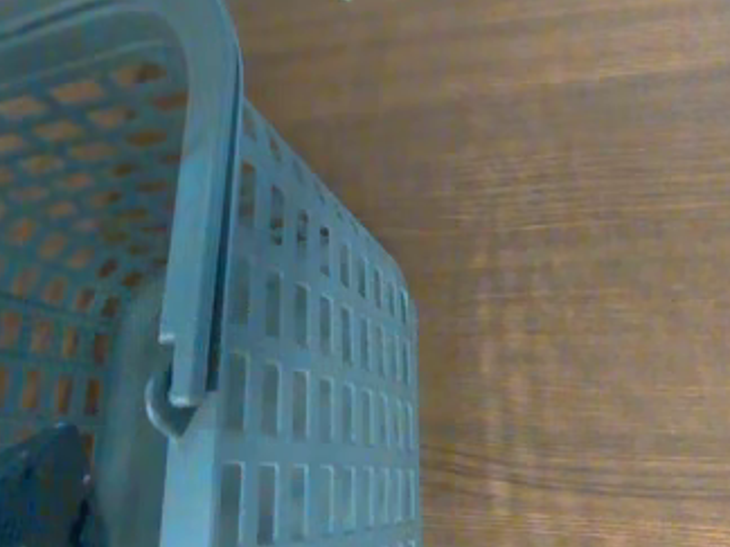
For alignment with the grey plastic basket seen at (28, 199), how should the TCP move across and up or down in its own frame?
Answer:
0.25 meters to the left, 0.11 meters down
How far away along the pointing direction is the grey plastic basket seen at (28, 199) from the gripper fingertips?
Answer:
0.30 meters
